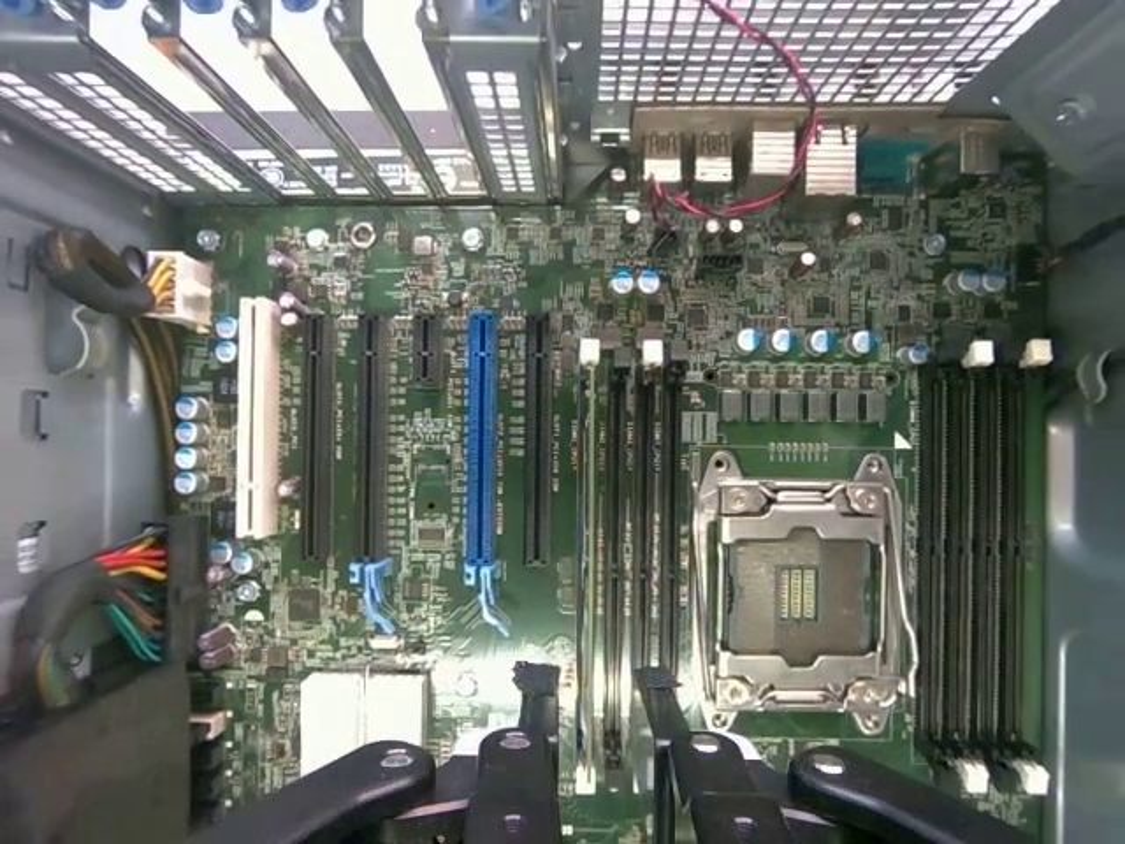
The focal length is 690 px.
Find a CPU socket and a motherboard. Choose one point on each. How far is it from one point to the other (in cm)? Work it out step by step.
CPU socket: pixel (798, 588), depth ≈ 25.1 cm
Motherboard: pixel (603, 438), depth ≈ 25.5 cm
Gap in the image plane ≈ 8.9 cm
Depth gap = 25.5 - 25.1 = 0.4 cm
Straight-line distance = √(gap in the image plane² + depth gap²) = √(8.9² + 0.4²) = 8.9 cm
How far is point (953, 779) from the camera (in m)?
0.238
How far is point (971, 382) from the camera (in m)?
0.250
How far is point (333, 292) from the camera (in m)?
0.259
